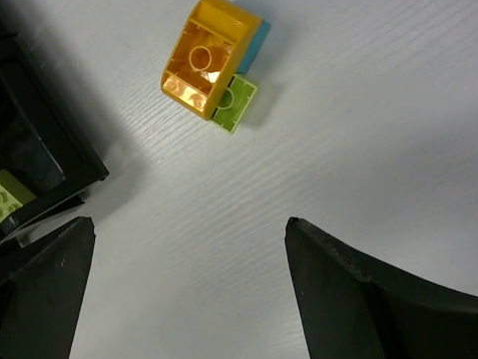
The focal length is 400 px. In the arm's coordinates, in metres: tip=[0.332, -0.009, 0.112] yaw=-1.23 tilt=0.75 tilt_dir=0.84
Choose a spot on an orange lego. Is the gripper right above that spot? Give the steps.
Orange lego: at (218, 31)
Going straight down, the gripper lands at: (264, 168)
Offset right in the picture: about -0.016 m
Offset up in the picture: about 0.079 m
Picture right, in the arm's axes = (cos(yaw), sin(yaw)) = (cos(-1.23), sin(-1.23)) = (0.334, -0.942)
Picture up, in the arm's axes = (-sin(yaw), cos(yaw)) = (0.942, 0.334)
Move = offset right * picture right + offset up * picture up = -0.016 * (0.334, -0.942) + 0.079 * (0.942, 0.334) = (0.069, 0.041) m
Goal = tip + move = (0.332, -0.009) + (0.069, 0.041) = (0.401, 0.032) m
Distance to move = sqrt(0.069^2 + 0.041^2) = 0.080 m
Lined up (within 0.02 m)? 0.080 >= 0.02, so no
